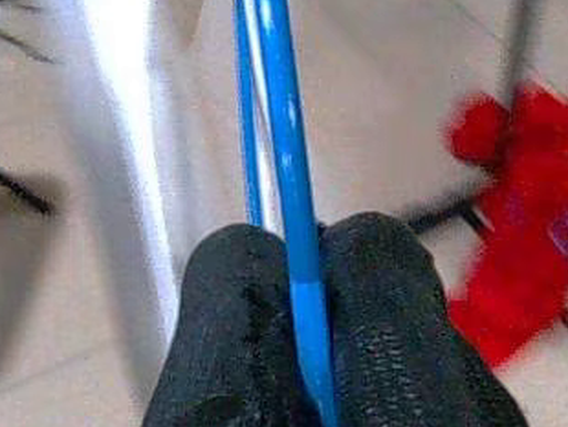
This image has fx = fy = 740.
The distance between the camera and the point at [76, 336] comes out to 40.1 in.
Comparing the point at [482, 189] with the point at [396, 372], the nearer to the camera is the point at [396, 372].
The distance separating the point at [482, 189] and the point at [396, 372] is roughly 41.0 in.
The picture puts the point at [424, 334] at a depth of 2.7 in.
